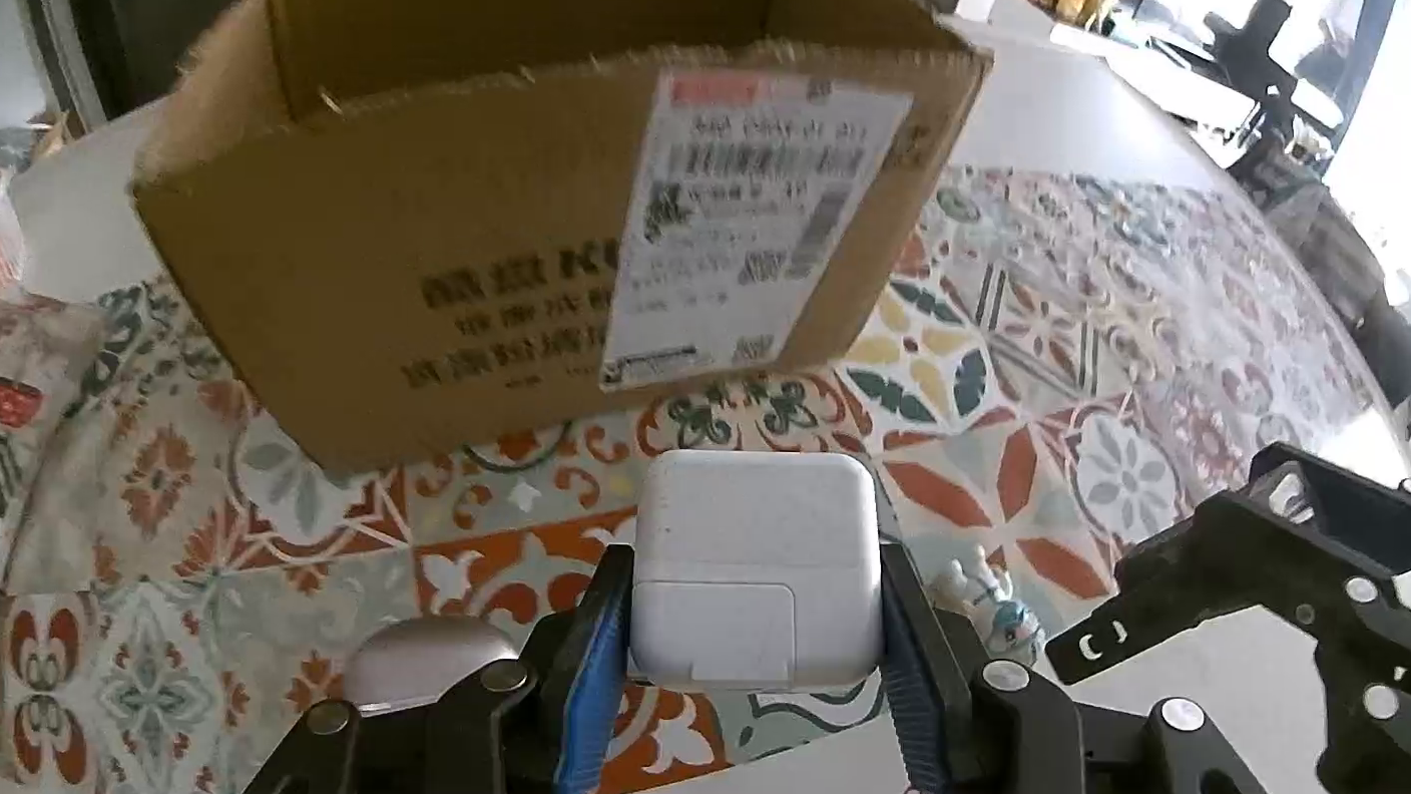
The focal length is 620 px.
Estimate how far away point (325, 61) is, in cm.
18.4
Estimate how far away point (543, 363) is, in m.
0.20
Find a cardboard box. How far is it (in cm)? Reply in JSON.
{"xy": [400, 174], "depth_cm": 11.5}
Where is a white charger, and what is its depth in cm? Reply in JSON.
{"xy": [757, 572], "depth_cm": 10.3}
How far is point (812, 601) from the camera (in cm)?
10.2
